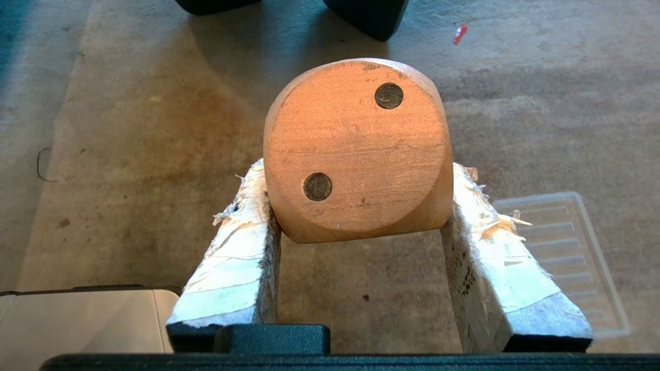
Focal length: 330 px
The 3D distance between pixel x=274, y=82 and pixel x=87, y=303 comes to 59.0 cm.
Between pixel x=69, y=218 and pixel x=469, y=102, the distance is 93.3 cm.
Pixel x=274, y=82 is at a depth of 80.6 cm.
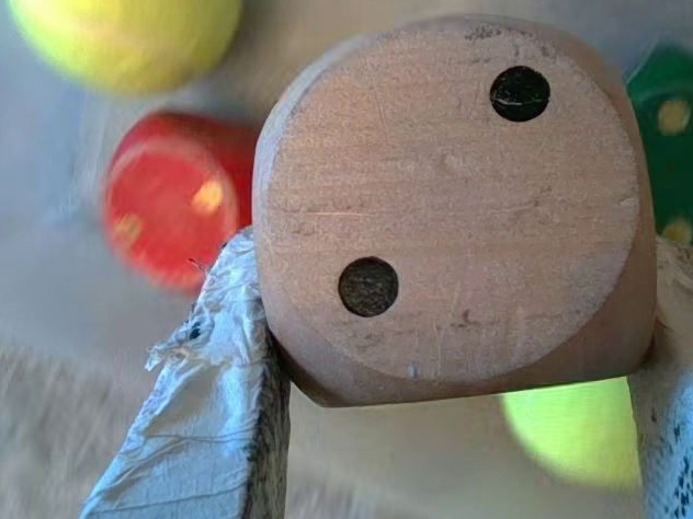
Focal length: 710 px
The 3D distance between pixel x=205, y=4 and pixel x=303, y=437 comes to 17.0 cm.
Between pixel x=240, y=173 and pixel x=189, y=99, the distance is 6.2 cm.
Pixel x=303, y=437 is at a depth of 29.1 cm.
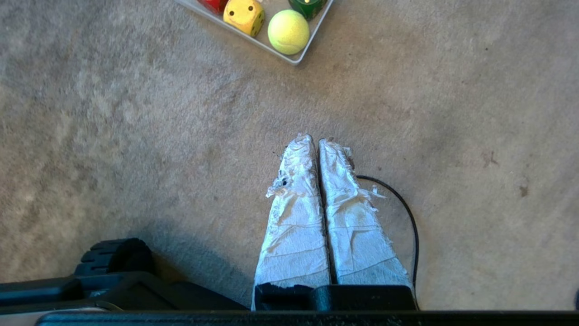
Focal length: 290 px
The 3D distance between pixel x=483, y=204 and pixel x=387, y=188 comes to 17.5 cm.
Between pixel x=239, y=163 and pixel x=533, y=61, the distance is 53.5 cm.
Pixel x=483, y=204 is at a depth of 51.3 cm.
